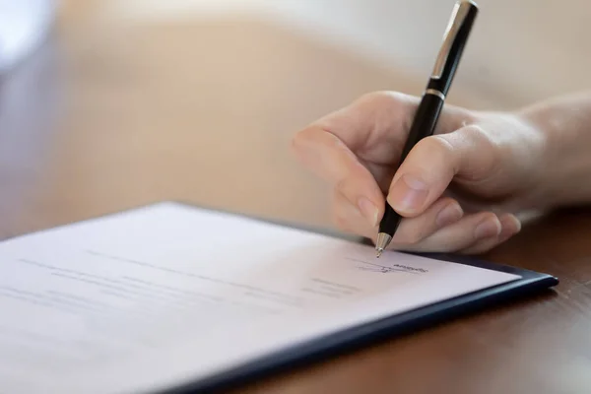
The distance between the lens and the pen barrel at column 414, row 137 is 52.1 centimetres.
